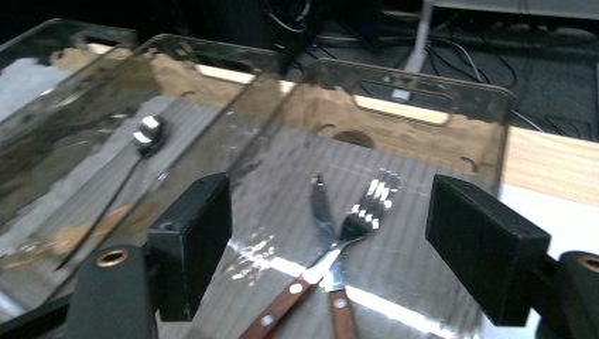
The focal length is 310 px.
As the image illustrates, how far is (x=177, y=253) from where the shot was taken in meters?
0.066

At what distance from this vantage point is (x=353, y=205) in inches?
10.01

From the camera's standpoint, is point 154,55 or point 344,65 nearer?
point 344,65

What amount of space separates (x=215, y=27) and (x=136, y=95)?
119.1cm

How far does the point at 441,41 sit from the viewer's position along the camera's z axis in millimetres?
1544

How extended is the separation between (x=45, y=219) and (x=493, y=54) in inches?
69.13

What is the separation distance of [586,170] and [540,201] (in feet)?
0.216

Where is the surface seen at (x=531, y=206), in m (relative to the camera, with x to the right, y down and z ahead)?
(0.178, 0.029, 0.234)

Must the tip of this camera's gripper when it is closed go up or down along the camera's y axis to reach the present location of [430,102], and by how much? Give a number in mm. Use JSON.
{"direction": "up", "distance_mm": 60}

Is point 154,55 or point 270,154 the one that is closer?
point 270,154

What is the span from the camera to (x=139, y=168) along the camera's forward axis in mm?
311

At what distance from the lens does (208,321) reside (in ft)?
0.688

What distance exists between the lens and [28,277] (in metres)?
0.247

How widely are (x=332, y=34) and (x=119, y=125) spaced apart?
1584 millimetres

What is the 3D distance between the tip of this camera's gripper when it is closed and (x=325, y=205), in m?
0.145

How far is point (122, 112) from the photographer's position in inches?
12.75

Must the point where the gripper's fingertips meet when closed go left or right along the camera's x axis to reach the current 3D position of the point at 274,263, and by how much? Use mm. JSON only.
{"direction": "left", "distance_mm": 27}

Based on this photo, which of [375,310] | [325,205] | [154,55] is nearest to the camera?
[375,310]

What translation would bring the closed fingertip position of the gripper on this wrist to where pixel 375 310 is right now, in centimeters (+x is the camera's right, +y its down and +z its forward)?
(4.1, 8.6, 8.8)

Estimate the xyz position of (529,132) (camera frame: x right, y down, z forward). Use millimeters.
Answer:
(219, -36, 291)

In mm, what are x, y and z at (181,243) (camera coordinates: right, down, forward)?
(-25, 16, 65)

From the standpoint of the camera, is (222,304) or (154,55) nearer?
(222,304)

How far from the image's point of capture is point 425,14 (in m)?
1.330

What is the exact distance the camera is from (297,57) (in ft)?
5.274

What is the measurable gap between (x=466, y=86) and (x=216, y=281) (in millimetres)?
231

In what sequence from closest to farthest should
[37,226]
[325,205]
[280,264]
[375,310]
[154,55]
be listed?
[375,310], [280,264], [325,205], [37,226], [154,55]

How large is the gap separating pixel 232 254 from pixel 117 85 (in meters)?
0.215
